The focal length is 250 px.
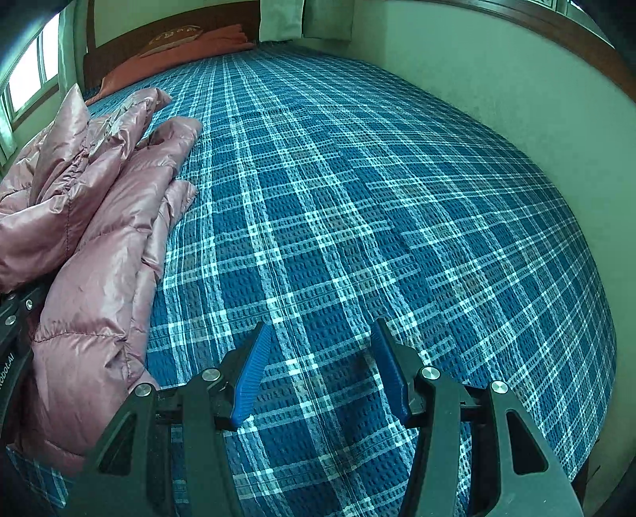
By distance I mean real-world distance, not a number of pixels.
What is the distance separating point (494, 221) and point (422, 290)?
0.116m

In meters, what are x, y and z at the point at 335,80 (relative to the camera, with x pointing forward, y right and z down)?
(0.383, 0.027, -0.375)

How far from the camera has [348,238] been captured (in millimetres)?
149

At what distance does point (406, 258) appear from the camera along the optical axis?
145 millimetres

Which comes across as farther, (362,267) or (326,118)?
(326,118)

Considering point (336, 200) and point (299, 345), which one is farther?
point (336, 200)

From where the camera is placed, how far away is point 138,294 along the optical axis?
9.8 cm

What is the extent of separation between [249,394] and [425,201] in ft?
0.581

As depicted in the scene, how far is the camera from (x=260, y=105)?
0.267 meters

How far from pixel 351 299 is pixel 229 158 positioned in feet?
0.539

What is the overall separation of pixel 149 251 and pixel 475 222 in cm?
23.7

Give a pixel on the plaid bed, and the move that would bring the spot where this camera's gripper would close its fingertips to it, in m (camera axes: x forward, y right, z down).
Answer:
(358, 199), offset (0.040, 0.025, -0.085)

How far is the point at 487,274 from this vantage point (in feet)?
0.478

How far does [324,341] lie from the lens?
11.5 centimetres

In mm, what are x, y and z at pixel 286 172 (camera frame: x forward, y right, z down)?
(181, -28, -75)

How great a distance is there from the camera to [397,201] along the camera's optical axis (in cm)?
17.2

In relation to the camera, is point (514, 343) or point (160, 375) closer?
point (160, 375)

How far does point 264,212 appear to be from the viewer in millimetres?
156
